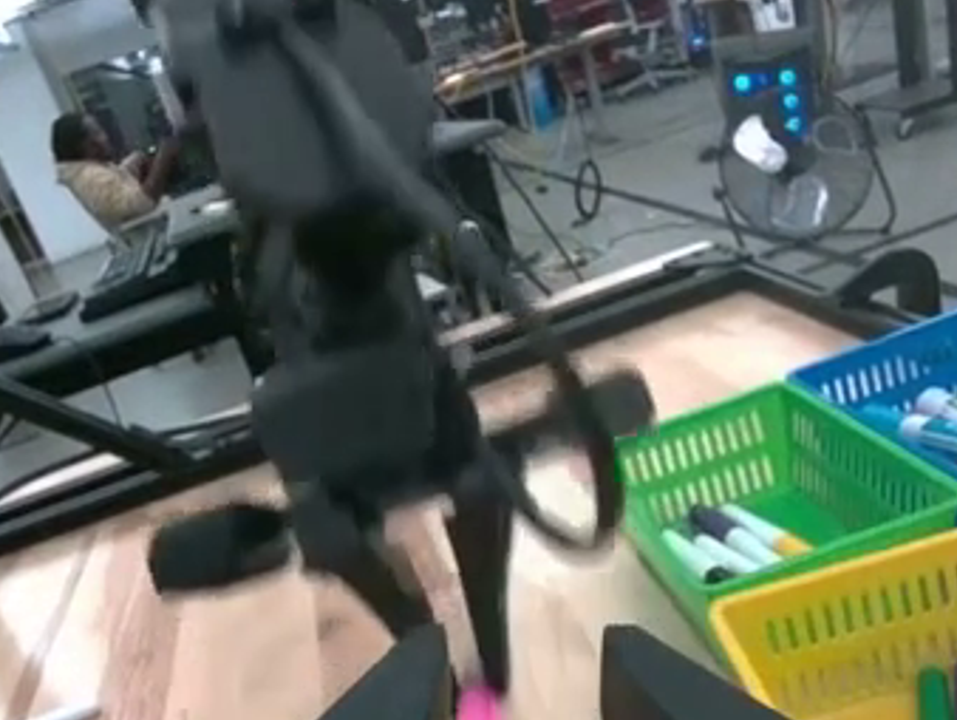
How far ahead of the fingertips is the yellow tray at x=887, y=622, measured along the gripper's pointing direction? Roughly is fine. 20 cm.
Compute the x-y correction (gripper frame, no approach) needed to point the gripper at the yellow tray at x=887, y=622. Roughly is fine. Right: 15 cm, down: 10 cm.
